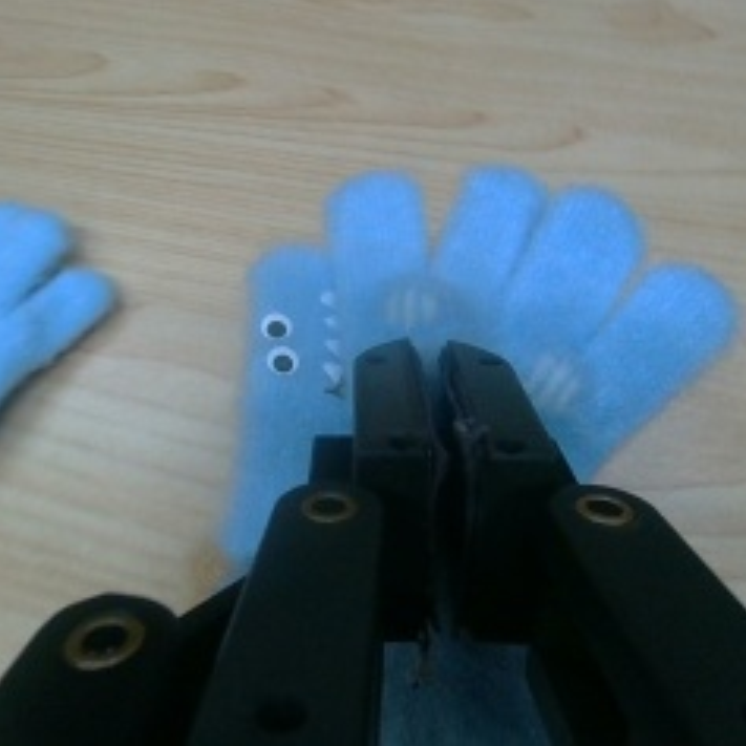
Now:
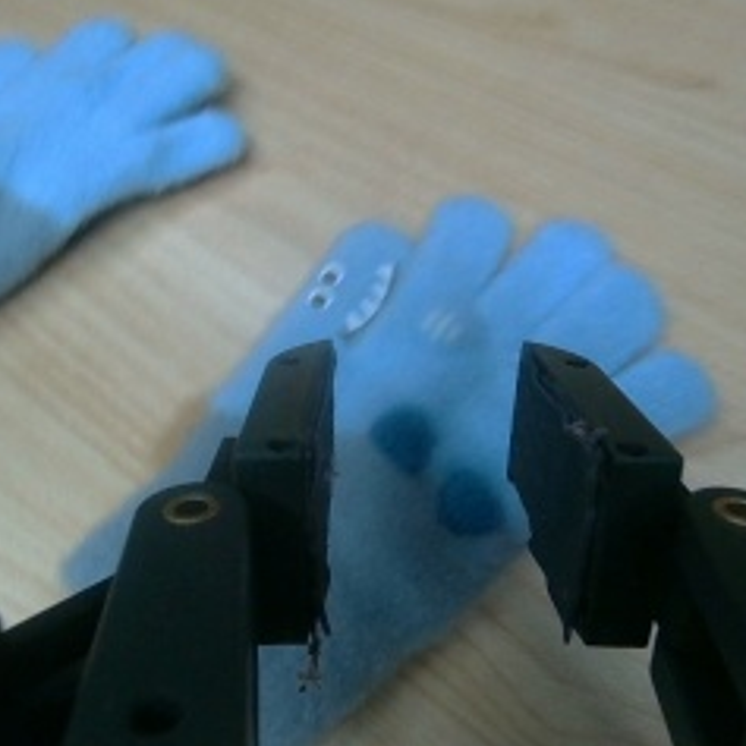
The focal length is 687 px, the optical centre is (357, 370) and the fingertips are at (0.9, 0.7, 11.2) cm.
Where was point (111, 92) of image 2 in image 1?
out of view
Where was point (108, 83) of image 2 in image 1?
out of view
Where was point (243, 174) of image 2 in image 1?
[120, 318]
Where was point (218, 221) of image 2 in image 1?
[115, 369]
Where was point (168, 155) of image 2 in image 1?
[45, 325]
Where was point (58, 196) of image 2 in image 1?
out of view
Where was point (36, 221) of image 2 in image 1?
out of view
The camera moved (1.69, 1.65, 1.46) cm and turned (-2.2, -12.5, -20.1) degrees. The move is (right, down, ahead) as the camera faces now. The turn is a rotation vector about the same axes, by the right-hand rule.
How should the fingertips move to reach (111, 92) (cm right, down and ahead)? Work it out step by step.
Match in image 1: out of view, so can't triangulate
Estimated depth ≈ 18.3 cm
Right of the camera = (x - centre x) · depth / focal length = (111 - 357) · 18.3 / 687 = -6.6 cm
Down from the camera = (y - centre y) · depth / focal length = (92 - 370) · 18.3 / 687 = -7.4 cm
From the fingertips = (right, down, depth) - fingertips = (-6.6, -7.4, 18.3) - (0.9, 0.7, 11.2) = (-7.5, -8.1, 7.1) cm
Would closing now pinch that exact spot? no
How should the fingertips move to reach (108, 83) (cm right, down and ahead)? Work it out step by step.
Match in image 1: out of view, so can't triangulate
Estimated depth ≈ 18.5 cm
Right of the camera = (x - centre x) · depth / focal length = (108 - 357) · 18.5 / 687 = -6.7 cm
Down from the camera = (y - centre y) · depth / focal length = (83 - 370) · 18.5 / 687 = -7.7 cm
From the fingertips = (right, down, depth) - fingertips = (-6.7, -7.7, 18.5) - (0.9, 0.7, 11.2) = (-7.6, -8.4, 7.3) cm
Would closing now pinch that exact spot? no
